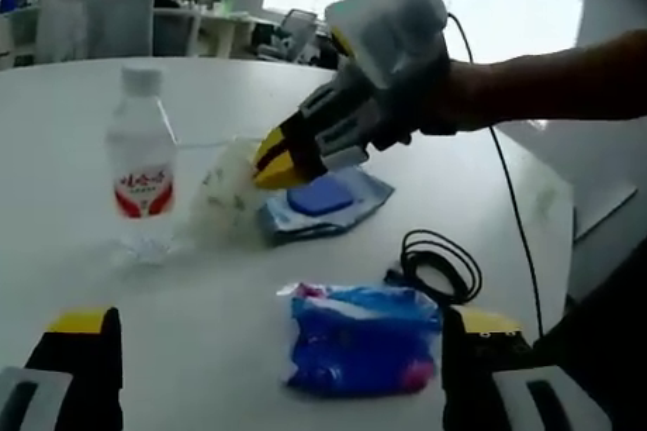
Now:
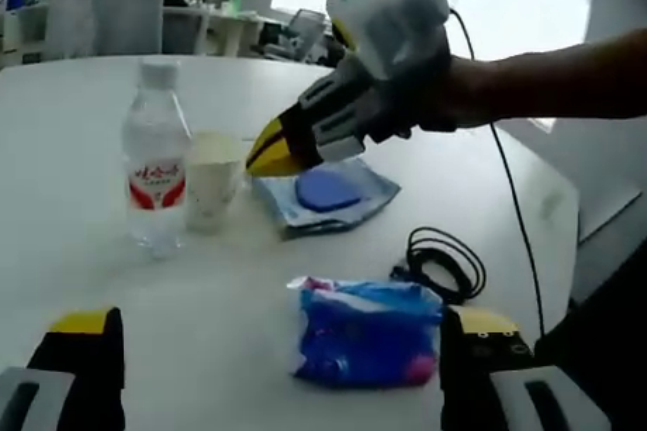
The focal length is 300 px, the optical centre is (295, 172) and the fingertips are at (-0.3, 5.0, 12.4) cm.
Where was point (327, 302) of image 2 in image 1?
[319, 310]
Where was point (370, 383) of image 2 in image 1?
[364, 391]
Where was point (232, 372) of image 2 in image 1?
[225, 380]
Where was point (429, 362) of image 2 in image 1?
[426, 368]
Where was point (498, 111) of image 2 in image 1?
[498, 114]
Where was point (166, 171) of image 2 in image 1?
[152, 178]
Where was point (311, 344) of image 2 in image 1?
[304, 352]
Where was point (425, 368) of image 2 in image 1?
[422, 374]
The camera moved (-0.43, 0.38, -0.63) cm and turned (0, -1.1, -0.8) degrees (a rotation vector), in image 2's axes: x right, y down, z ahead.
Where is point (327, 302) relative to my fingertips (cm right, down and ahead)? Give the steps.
Same point in image 1: (319, 310)
Lens distortion: small
Corrected for the turn = (319, 310) rotated by (0, 1.1, 0.8) degrees = (323, 311)
Parallax in y = 311 - 302 = 9 px, too small to triangulate
Estimated depth ~ 21.4 cm
Right of the camera ~ 2.4 cm
Down from the camera ~ 9.9 cm
Offset = (right, down, depth) - fingertips = (2.4, 9.9, 21.4) - (-0.3, 5.0, 12.4) = (2.7, 4.9, 9.0) cm
Between the fingers? no
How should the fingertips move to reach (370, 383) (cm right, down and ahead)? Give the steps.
Same point in image 1: (364, 391)
Lens distortion: too large to triangulate
Estimated depth ~ 19.1 cm
Right of the camera ~ 6.0 cm
Down from the camera ~ 16.9 cm
Offset = (right, down, depth) - fingertips = (6.0, 16.9, 19.1) - (-0.3, 5.0, 12.4) = (6.3, 11.9, 6.7) cm
Between the fingers? no
